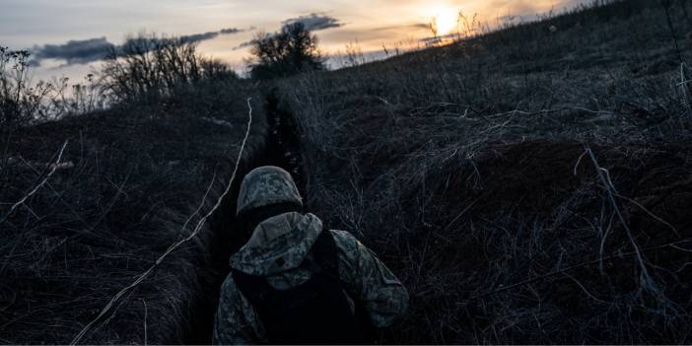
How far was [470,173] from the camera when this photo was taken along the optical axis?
150 inches

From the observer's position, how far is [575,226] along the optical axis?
267 centimetres

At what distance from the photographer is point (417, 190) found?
4.24 metres

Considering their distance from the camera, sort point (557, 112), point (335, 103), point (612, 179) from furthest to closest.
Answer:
point (335, 103) → point (557, 112) → point (612, 179)

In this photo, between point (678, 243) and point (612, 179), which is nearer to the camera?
point (678, 243)

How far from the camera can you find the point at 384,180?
200 inches

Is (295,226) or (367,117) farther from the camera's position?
(367,117)

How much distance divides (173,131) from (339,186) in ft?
18.3

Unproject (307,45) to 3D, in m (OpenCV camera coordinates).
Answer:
(-4.28, -13.97, 47.41)

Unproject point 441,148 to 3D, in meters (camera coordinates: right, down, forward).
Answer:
(1.03, -0.27, 4.69)

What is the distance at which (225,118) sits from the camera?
45.0 ft

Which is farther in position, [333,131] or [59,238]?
[333,131]

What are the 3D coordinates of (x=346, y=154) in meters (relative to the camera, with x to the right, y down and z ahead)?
(0.01, -0.29, 6.78)

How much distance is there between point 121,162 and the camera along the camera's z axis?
6230mm

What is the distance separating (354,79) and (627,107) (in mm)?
9204

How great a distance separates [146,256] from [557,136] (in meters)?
4.04

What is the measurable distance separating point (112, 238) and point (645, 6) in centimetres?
1739

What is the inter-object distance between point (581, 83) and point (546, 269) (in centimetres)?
488

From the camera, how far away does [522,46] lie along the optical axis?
37.6ft

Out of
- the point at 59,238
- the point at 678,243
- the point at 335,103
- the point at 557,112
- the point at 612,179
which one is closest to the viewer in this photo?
the point at 678,243

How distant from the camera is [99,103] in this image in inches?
370

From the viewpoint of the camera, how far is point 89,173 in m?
5.15

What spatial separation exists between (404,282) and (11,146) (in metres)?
6.07
